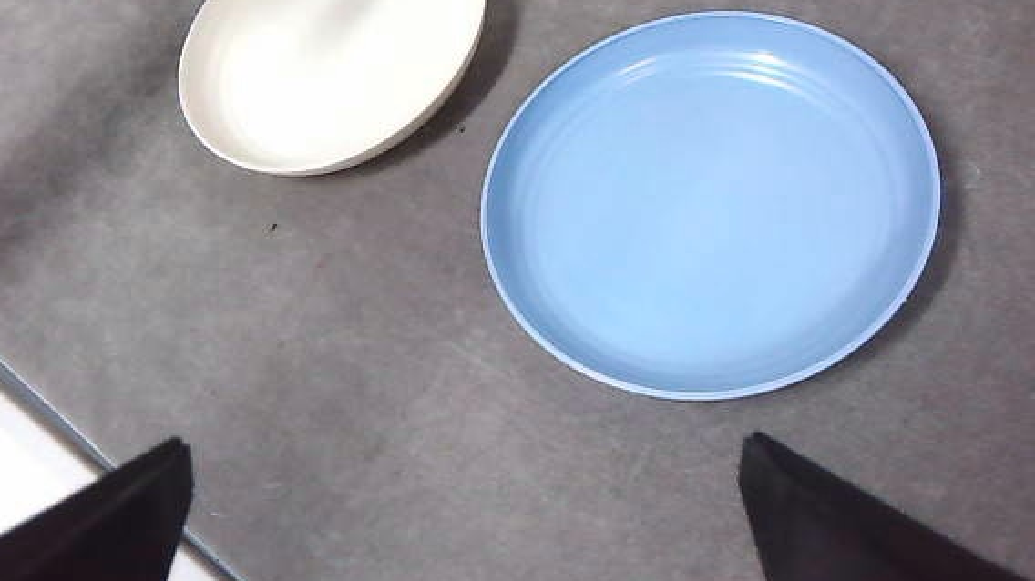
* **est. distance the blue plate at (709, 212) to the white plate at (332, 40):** 263 mm
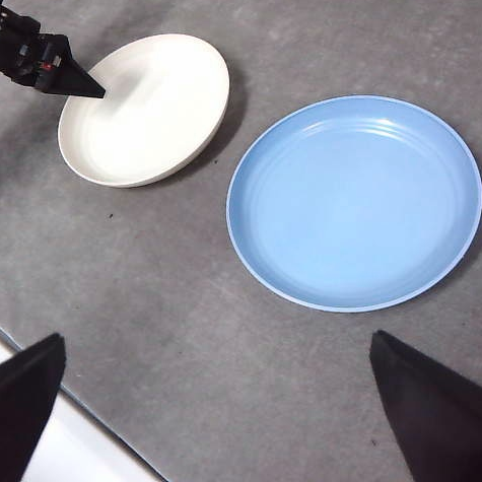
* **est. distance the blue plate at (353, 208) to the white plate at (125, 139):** 262 mm
